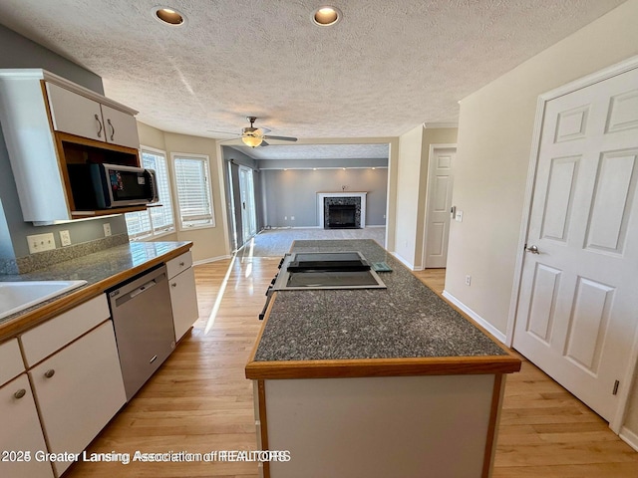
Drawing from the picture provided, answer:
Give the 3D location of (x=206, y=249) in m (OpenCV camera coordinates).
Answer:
(-2.18, 0.20, 4.81)

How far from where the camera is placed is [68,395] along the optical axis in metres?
1.20

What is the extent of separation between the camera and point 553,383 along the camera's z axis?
177 cm

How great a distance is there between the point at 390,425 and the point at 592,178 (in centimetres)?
183

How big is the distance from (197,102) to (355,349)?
3008 millimetres

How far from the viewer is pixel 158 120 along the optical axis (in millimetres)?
3418

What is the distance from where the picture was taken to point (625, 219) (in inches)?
52.7

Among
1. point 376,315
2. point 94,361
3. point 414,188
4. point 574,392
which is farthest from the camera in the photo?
point 414,188

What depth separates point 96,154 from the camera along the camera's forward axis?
2037 millimetres

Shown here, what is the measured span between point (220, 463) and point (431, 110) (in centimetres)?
384

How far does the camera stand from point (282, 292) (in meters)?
1.23

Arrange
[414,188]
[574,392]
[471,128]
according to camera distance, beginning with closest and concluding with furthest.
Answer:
[574,392] < [471,128] < [414,188]

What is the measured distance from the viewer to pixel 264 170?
845 cm

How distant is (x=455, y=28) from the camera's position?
4.91ft

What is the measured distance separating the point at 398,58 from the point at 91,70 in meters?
2.43

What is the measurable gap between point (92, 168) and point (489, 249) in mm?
3230

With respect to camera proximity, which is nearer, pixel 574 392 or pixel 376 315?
pixel 376 315

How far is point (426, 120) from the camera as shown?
360 centimetres

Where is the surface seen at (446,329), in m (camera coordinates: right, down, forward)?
(0.47, 0.34, 0.92)

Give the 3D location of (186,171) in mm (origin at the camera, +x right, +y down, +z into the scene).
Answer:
(-2347, -1196, 4391)

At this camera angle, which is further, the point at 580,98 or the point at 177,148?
the point at 177,148

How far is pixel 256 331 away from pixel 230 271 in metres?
2.06

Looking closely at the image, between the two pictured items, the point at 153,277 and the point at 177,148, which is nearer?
the point at 153,277
